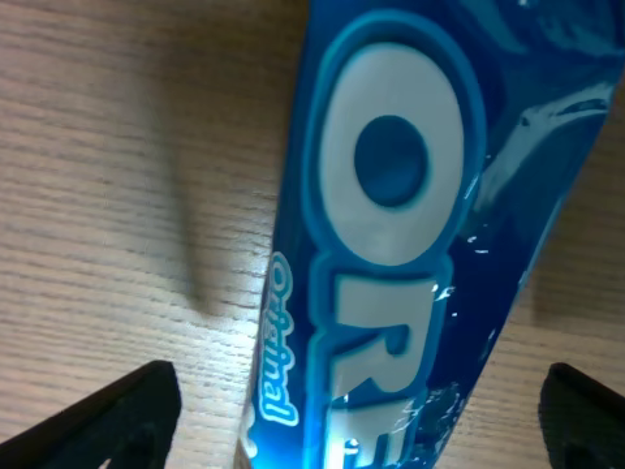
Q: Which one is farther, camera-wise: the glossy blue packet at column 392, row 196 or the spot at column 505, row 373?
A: The spot at column 505, row 373
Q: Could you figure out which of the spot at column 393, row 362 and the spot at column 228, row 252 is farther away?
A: The spot at column 228, row 252
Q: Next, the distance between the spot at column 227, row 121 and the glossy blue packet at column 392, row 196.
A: Approx. 5.0 centimeters
